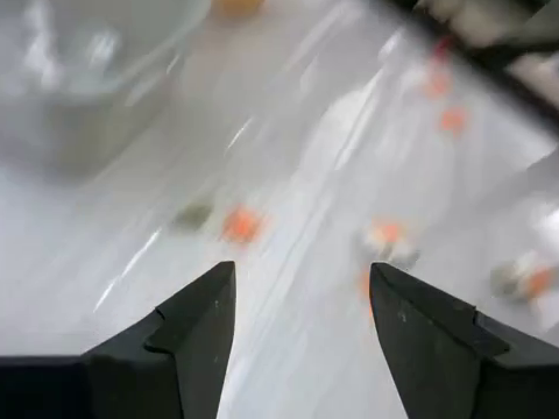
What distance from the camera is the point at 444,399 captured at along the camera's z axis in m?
0.070

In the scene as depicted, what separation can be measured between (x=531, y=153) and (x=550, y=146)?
0.059 meters

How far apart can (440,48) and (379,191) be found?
12.19 inches

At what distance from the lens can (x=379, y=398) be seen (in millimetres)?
248

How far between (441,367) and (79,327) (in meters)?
0.188

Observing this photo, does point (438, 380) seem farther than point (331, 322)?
No

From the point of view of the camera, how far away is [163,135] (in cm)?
27.4

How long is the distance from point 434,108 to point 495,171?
0.330 ft

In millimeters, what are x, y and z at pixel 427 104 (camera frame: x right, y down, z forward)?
(174, -124, 446)

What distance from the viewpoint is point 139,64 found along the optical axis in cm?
18.9

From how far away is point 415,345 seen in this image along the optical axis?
0.080 meters

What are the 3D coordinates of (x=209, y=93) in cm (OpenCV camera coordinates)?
(-5.9, -9.6, 31.2)

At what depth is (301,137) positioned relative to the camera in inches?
13.08

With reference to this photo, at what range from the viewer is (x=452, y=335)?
0.219ft

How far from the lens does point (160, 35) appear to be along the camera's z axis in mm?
275

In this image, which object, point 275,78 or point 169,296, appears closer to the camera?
point 169,296

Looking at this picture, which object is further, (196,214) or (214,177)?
(214,177)
